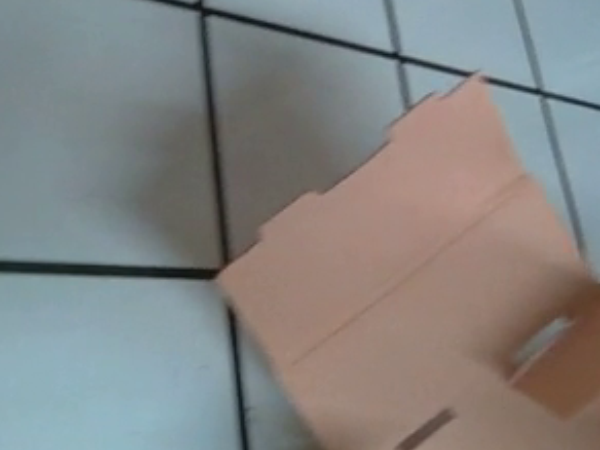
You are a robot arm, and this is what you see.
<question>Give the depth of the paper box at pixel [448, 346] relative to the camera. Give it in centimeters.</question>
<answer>It's roughly 25.4 cm from the lens.</answer>
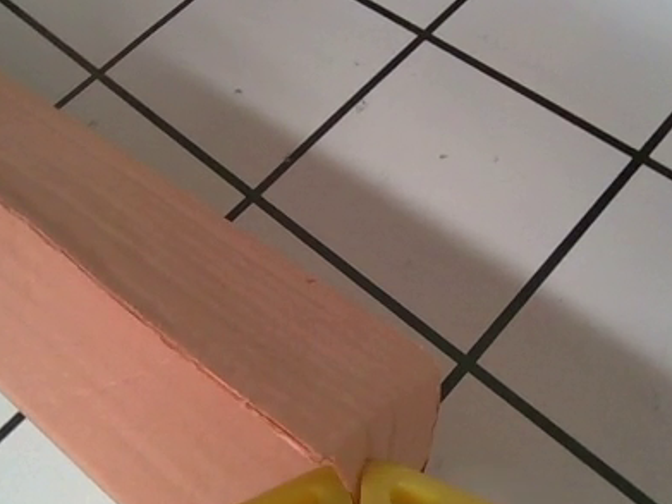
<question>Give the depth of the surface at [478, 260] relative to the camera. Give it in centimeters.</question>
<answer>It's roughly 23.1 cm from the lens.</answer>
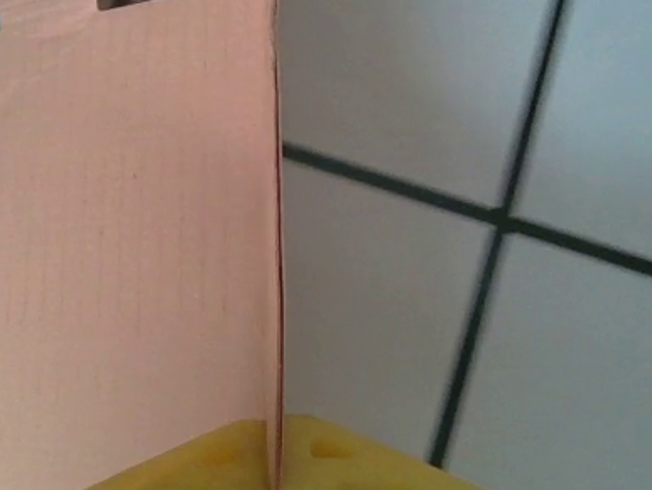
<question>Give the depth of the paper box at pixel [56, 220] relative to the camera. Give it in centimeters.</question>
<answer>It's roughly 13.4 cm from the lens.</answer>
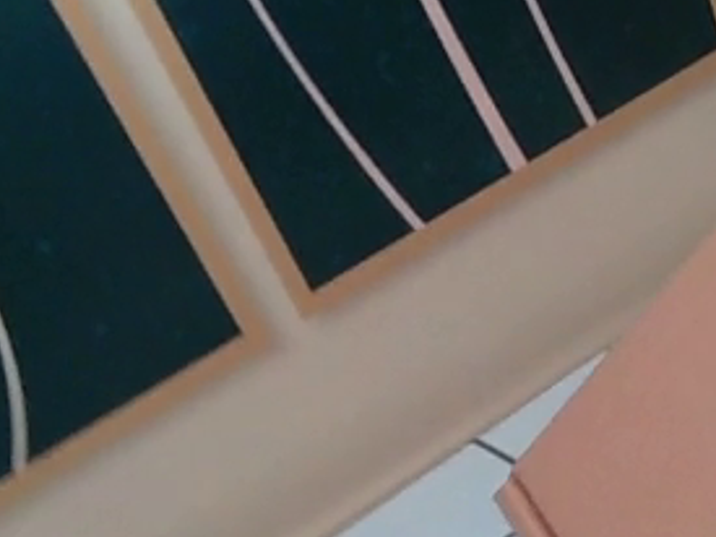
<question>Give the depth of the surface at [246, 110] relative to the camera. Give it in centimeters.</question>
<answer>It's roughly 54.8 cm from the lens.</answer>
